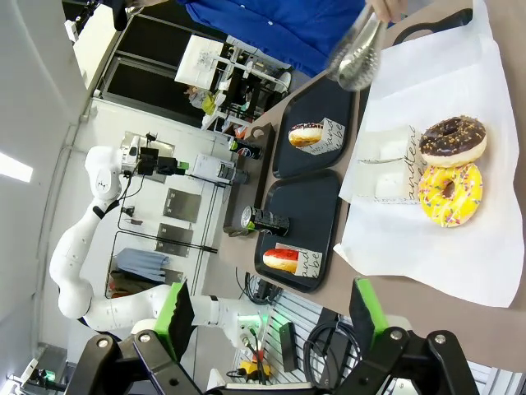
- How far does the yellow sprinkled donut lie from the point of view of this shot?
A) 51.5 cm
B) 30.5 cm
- B
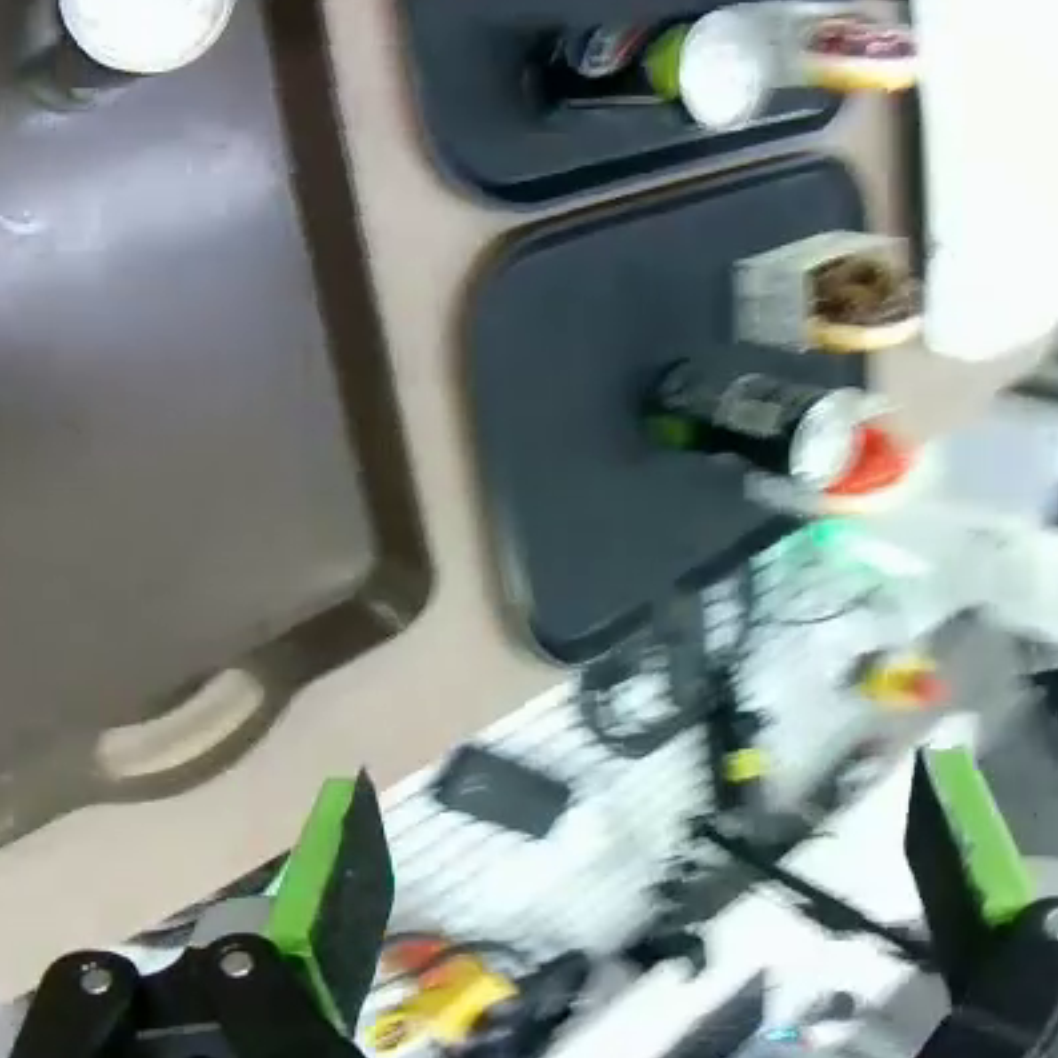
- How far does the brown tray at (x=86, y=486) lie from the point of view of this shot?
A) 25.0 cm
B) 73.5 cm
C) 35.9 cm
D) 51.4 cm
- C
